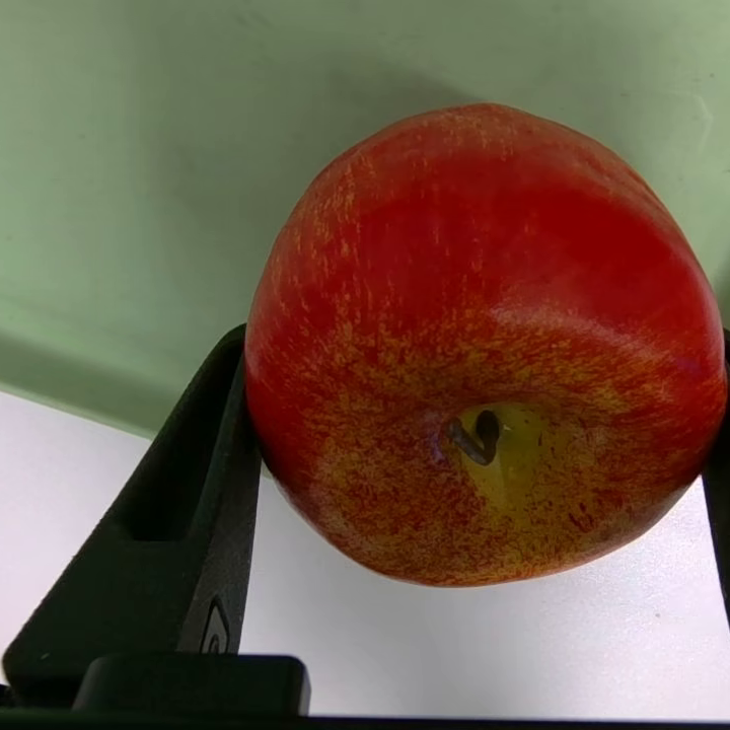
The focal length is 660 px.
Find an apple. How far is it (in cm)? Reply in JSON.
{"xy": [484, 356], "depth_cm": 7.6}
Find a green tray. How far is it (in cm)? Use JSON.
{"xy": [42, 160], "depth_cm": 14.0}
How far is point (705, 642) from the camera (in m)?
0.217
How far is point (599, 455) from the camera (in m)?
0.088
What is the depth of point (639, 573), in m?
0.201
